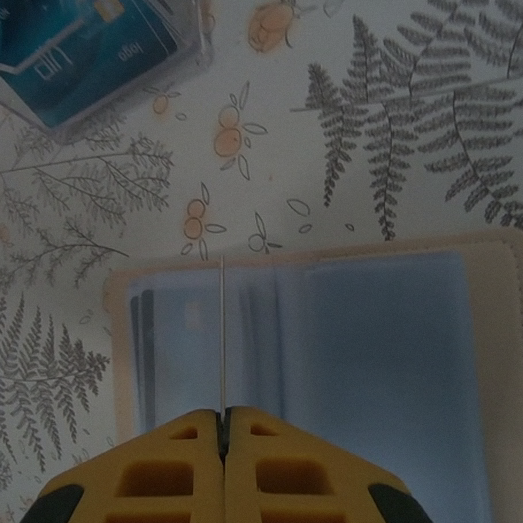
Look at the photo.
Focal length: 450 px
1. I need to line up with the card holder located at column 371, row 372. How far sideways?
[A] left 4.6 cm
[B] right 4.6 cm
B
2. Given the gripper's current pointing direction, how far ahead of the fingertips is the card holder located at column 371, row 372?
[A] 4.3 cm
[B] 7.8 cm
A
